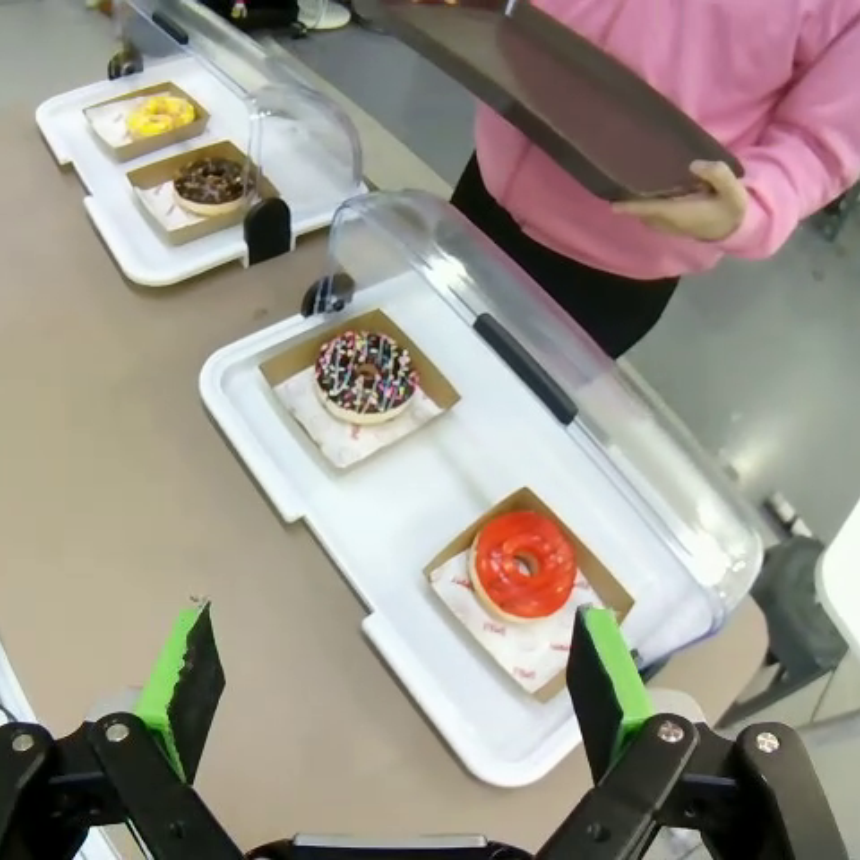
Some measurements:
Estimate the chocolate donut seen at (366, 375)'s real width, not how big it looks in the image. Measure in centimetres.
9.3
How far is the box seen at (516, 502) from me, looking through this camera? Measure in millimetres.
552
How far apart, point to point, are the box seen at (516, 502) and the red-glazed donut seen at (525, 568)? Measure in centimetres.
6.2
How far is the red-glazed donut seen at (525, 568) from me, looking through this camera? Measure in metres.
0.520
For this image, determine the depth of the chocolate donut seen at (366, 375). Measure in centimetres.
58.3
